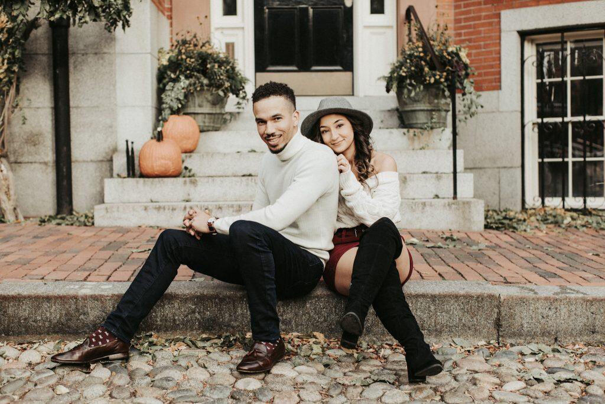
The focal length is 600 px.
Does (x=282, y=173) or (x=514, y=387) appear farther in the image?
(x=282, y=173)

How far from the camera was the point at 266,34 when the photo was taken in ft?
24.1

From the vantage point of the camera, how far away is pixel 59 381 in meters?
2.49

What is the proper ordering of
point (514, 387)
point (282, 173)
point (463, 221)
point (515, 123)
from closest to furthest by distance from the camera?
point (514, 387), point (282, 173), point (463, 221), point (515, 123)

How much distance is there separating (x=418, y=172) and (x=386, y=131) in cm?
59

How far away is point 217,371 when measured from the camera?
8.55 ft

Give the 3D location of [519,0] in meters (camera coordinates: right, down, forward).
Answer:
(2.42, -2.24, 6.66)

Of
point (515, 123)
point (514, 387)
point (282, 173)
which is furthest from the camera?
point (515, 123)

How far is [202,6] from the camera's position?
23.0 ft

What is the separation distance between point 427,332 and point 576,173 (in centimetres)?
475

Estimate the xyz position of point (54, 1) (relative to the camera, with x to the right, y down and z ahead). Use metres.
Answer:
(-2.25, -1.82, 5.42)

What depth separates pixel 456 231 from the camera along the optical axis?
5.35m

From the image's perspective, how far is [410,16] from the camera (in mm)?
6840

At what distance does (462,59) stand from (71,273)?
4.51 meters

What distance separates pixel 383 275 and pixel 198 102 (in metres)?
4.13

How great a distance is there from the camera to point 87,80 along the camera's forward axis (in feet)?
20.2

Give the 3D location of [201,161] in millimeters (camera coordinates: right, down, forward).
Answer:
(-1009, -400, 5953)

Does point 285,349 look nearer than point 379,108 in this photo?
Yes

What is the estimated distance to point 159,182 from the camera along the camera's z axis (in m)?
5.58

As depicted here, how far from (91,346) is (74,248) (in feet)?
6.38

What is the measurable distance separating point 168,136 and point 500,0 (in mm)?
3988

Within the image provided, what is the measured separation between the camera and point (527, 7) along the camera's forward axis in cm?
663
